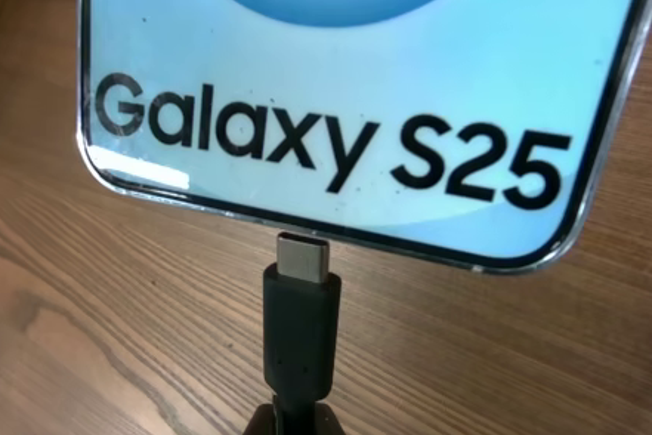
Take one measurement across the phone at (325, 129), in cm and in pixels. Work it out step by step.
Actual span ≈ 7.4 cm
Opposite edges: (79, 129), (614, 129)
Apparent span = 614 − 79 = 535 px
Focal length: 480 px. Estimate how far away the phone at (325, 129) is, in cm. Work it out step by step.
Distance = focal length × actual span ÷ apparent span = 480 × 7.4 ÷ 535 = 6.6 cm
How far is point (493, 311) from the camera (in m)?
0.318
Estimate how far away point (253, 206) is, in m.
0.071
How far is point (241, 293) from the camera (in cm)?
40.2
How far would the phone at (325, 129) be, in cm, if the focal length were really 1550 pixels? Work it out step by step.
Distance = focal length × actual span ÷ apparent span = 1550 × 7.4 ÷ 535 = 21.4 cm
